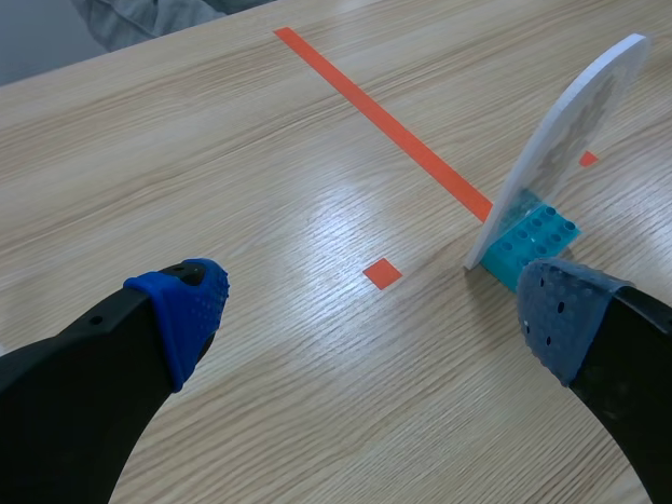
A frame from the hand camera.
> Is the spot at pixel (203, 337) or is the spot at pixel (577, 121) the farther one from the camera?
The spot at pixel (577, 121)
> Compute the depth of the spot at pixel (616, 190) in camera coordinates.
326 millimeters
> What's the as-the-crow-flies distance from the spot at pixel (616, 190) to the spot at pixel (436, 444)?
245 millimeters
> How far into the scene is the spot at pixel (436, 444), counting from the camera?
225 millimeters
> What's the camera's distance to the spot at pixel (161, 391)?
94 millimeters
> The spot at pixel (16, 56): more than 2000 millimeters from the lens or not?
Nope
